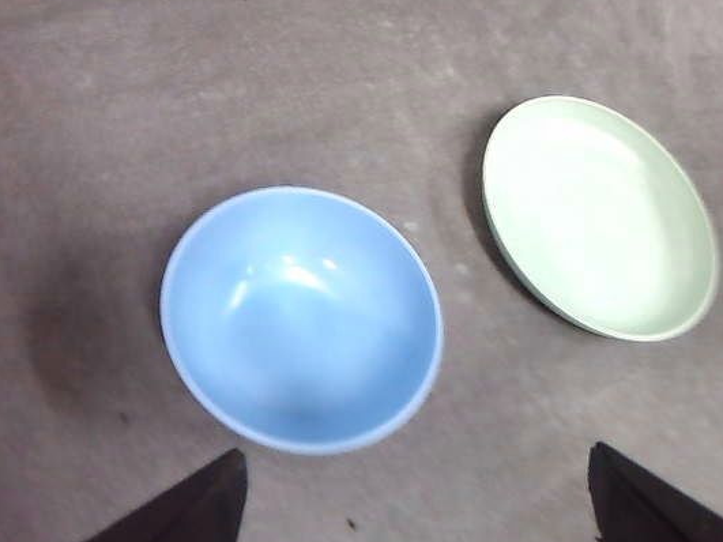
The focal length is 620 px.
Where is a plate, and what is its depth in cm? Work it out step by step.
Location: (602, 217)
Edges: (498, 120), (698, 321)
Size in the image = √((698 − 498)² + (321 − 120)²) = 284 px
Actual size ≈ 20.2 cm
Depth = focal length × actual size ÷ size in the image = 620 × 20.2 ÷ 284 = 44.1 cm
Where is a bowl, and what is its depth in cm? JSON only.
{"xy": [300, 320], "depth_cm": 34.4}
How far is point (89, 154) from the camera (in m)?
0.345
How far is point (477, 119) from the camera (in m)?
0.471
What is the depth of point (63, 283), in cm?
31.4
